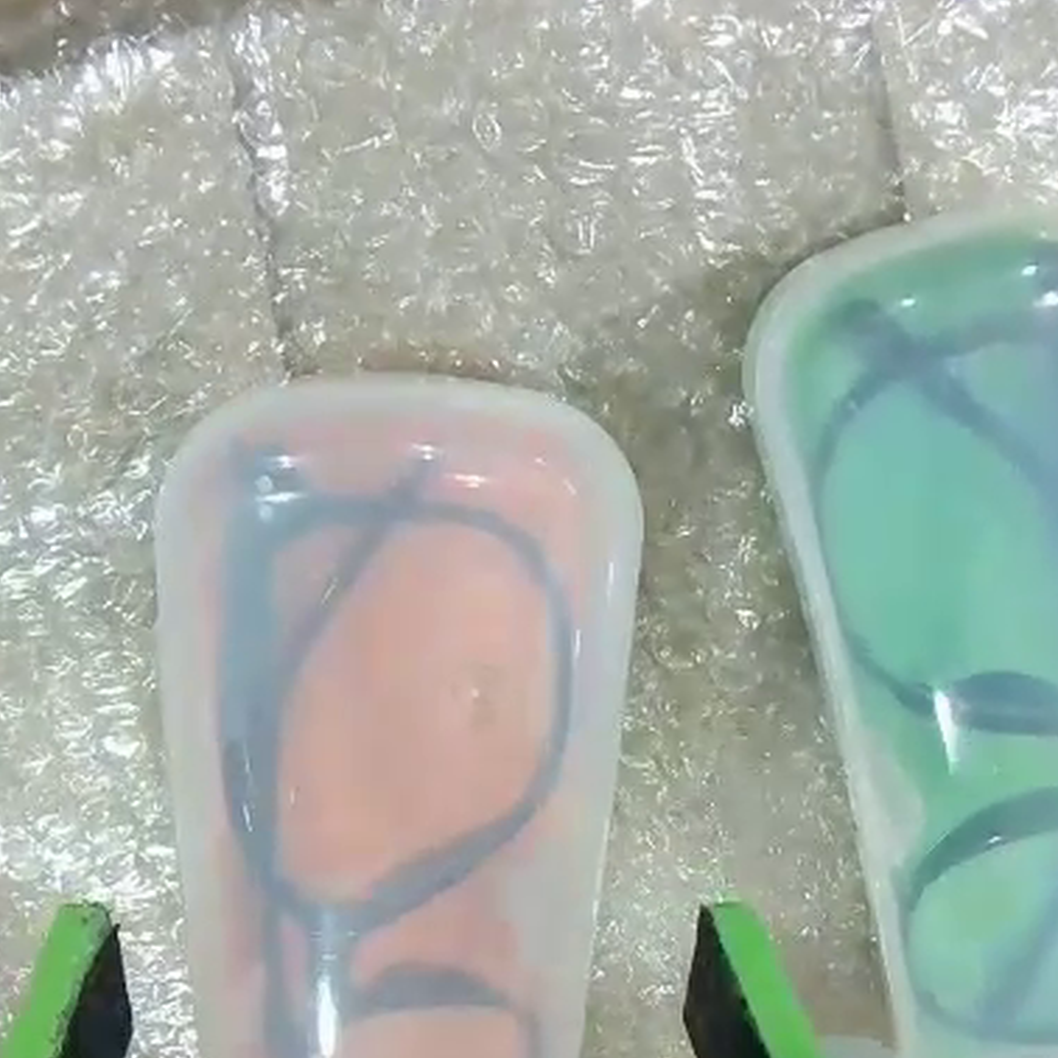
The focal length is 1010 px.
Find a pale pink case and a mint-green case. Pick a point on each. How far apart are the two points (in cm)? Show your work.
Pale pink case: pixel (396, 821), depth ≈ 15.5 cm
Mint-green case: pixel (995, 653), depth ≈ 13.2 cm
Difference in the image plane ≈ 9.0 cm
Depth difference = 15.5 - 13.2 = 2.3 cm
Total distance = √(difference in the image plane² + depth difference²) = √(9.0² + 2.3²) = 9.3 cm
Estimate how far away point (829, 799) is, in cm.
16.4
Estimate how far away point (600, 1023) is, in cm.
18.3
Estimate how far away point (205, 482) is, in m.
0.136
